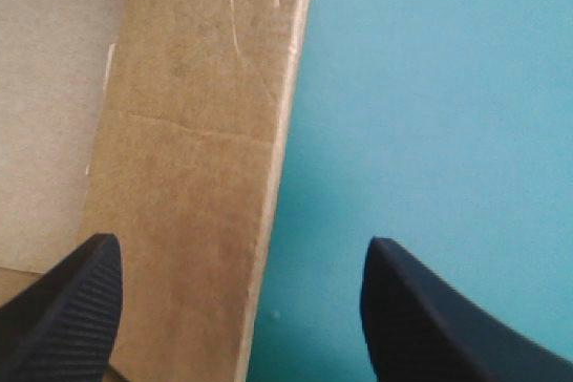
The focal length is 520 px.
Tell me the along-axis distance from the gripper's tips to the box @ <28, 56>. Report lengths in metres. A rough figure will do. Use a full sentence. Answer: The gripper's remaining advance to be level with the box @ <28, 56> is 0.15 metres.
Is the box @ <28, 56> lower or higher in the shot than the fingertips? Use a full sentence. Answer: The box @ <28, 56> is higher in the shot.
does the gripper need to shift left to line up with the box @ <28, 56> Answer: Yes
